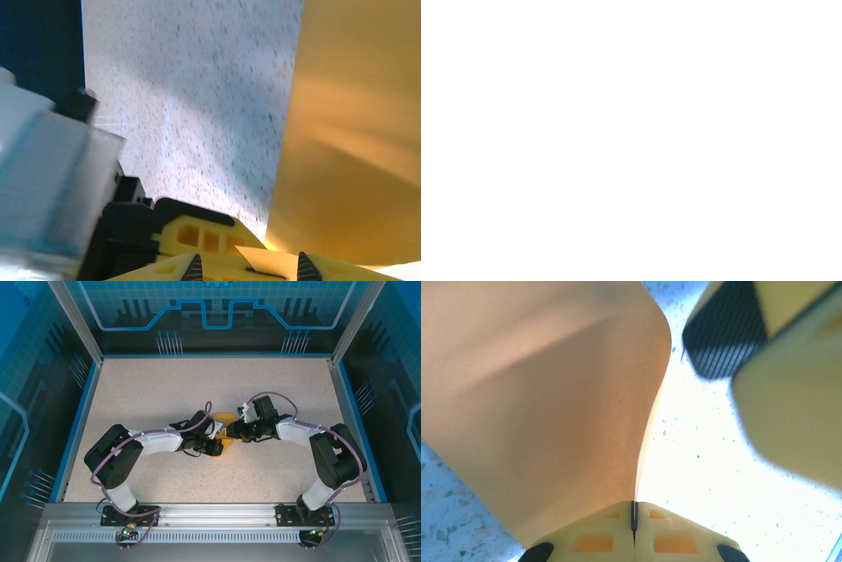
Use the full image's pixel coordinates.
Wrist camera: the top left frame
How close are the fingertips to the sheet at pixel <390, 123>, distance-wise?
Approximately 8.1 cm
